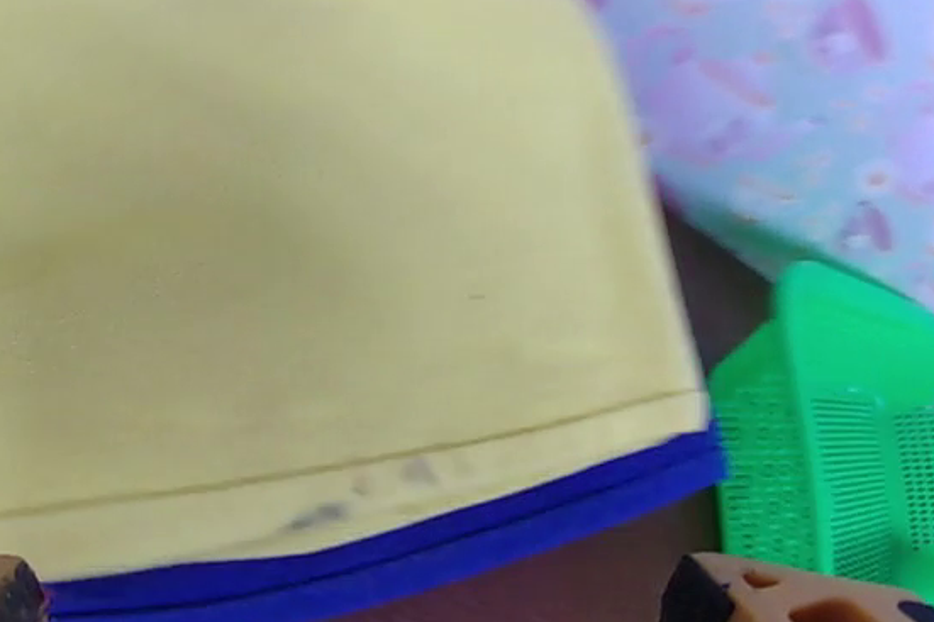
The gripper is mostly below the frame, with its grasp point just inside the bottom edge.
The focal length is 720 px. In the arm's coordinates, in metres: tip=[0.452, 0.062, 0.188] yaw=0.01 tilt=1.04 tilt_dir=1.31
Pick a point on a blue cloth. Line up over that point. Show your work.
Blue cloth: pixel (399, 563)
Spot straight below the gripper: (188, 593)
Error right in the image ≈ 0.076 m
Error up in the image ≈ 0.014 m
Image right, in the arm's axes = (cos(yaw), sin(yaw)) = (cos(0.01), sin(0.01)) = (1.000, 0.010)
Image up, in the arm's axes = (-sin(yaw), cos(yaw)) = (-0.010, 1.000)
Move = error right · image right + error up · image up = 0.076 · (1.000, 0.010) + 0.014 · (-0.010, 1.000) = (0.076, 0.015) m
Goal = tip + move = (0.452, 0.062) + (0.076, 0.015) = (0.528, 0.077) m
Length of the move = √(0.076² + 0.015²) = 0.077 m
Already lined up (within 0.02 m)? 0.077 ≥ 0.02, so no
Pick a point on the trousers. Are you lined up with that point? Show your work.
Trousers: pixel (227, 239)
Spot straight below the gripper: (188, 593)
Error right in the image ≈ -0.001 m
Error up in the image ≈ 0.110 m
Image right, in the arm's axes = (cos(yaw), sin(yaw)) = (cos(0.01), sin(0.01)) = (1.000, 0.010)
Image up, in the arm's axes = (-sin(yaw), cos(yaw)) = (-0.010, 1.000)
Move = error right · image right + error up · image up = -0.001 · (1.000, 0.010) + 0.110 · (-0.010, 1.000) = (-0.002, 0.110) m
Goal = tip + move = (0.452, 0.062) + (-0.002, 0.110) = (0.450, 0.172) m
Length of the move = √((-0.002)² + 0.110²) = 0.110 m
Lined up (within 0.02 m)? 0.110 ≥ 0.02, so no
